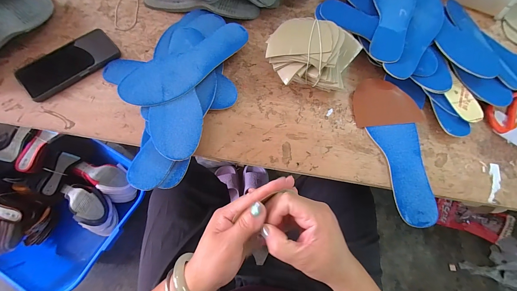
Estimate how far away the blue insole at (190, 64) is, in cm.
38.9
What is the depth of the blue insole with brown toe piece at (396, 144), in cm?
38.2
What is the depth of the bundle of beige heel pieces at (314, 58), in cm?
41.2
